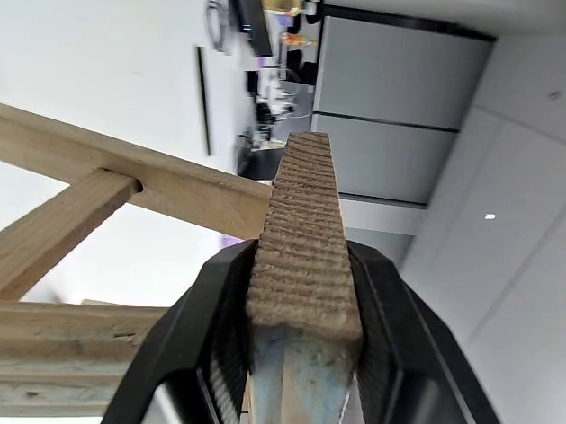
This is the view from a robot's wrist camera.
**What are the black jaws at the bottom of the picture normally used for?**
They are used for gripping and holding objects.

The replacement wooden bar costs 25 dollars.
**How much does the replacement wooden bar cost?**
It costs 25 dollars.

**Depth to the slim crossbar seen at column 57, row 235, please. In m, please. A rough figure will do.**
~0.11 metres.

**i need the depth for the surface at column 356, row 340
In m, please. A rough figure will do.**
~0.06 metres.

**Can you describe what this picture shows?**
Black gripper jaws are around a piece with a ridged brown top, with wooden bars on the left, grey panels behind and a blurry clutter of items in the background.

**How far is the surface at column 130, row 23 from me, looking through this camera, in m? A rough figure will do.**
~0.34 metres.

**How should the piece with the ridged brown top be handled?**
Hold it firmly by its sides and move it slowly so it doesn't slip or knock into the wooden bars nearby.

